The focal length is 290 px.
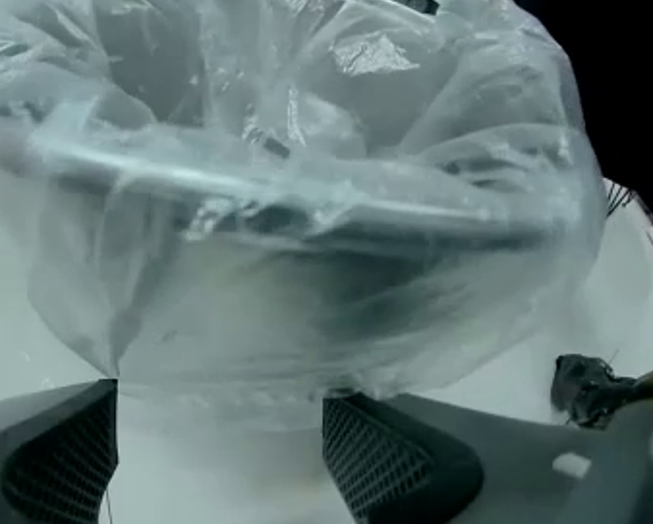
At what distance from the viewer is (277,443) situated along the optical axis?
27.7cm

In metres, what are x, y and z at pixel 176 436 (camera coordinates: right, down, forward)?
(-0.133, 0.177, 0.237)

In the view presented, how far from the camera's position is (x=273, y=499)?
0.813ft

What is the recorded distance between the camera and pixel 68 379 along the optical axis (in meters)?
0.211

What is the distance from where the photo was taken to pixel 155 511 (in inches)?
7.57

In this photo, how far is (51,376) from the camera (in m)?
0.203

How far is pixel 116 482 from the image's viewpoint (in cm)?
18.8

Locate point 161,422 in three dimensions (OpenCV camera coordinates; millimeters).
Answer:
(-149, 164, 235)

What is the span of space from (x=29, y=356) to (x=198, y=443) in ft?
0.689

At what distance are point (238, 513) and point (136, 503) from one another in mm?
98

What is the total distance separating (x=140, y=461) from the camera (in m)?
0.210

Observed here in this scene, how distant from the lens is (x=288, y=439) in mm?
283

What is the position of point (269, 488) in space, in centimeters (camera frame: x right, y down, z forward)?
(-4.0, 22.7, 25.3)

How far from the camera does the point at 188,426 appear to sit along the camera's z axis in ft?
0.809
